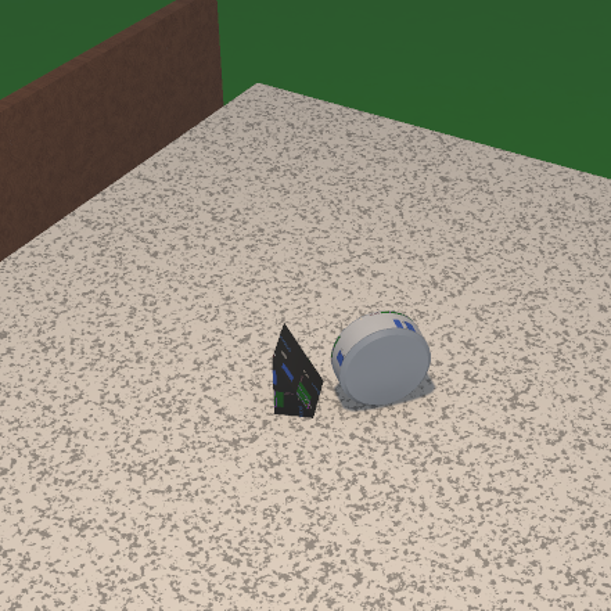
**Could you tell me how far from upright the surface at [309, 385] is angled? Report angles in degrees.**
29

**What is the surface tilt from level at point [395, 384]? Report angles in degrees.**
90

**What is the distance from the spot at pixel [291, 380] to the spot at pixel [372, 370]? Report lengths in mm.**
71

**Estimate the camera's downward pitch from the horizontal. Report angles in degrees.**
36

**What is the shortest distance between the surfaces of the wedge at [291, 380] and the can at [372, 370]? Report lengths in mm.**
24

